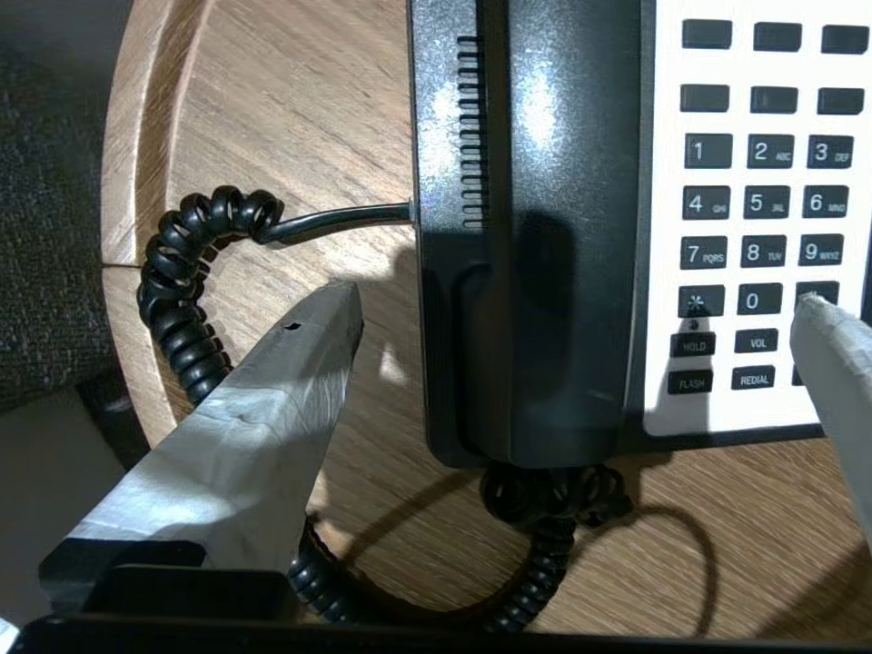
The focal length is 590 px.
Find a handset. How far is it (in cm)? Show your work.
Location: (566, 182)
Edges: (484, 229), (636, 236)
Apparent size = sqrt((636 - 484)^2 + (236 - 229)^2) = 152 px
Actual size ≈ 3.8 cm
Depth = focal length * actual size / apparent size = 590 * 3.8 / 152 = 14.8 cm
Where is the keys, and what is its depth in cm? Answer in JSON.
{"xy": [762, 203], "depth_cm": 17.3}
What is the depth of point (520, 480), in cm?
18.3
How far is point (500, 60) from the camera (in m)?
0.135
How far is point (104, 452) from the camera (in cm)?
42.5
